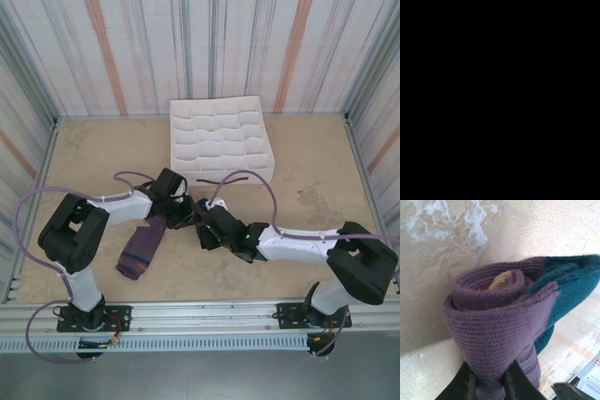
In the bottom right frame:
**What's the length of the vector from the spot at pixel column 466, row 262 to the socks near column 496, row 321?
(A) 45 mm
(B) 30 mm
(C) 20 mm
(D) 67 mm**
A

**Judge whether the spot at pixel column 507, row 349 lies more than 95 mm away from the camera.
(A) No
(B) Yes**
A

**Could you work out the distance between the spot at pixel column 592, row 381 and the spot at pixel column 507, row 349?
(A) 159 mm
(B) 347 mm
(C) 73 mm
(D) 756 mm**
D

**Need depth of the socks near column 496, row 321 from the camera.
(A) 26 mm
(B) 57 mm
(C) 12 mm**
B

**Compute the depth of the spot at pixel column 567, row 327 in camera coordinates.
(A) 155 mm
(B) 96 mm
(C) 402 mm
(D) 250 mm**
D

**Which is nearer in depth, the spot at pixel column 466, row 262 or the spot at pixel column 483, row 323?
(A) the spot at pixel column 466, row 262
(B) the spot at pixel column 483, row 323**
B

**Give me the depth of the spot at pixel column 525, row 286.
(A) 76 mm
(B) 154 mm
(C) 309 mm**
A

**Depth reading at the spot at pixel column 490, row 301?
(A) 34 mm
(B) 16 mm
(C) 69 mm
(D) 8 mm**
C

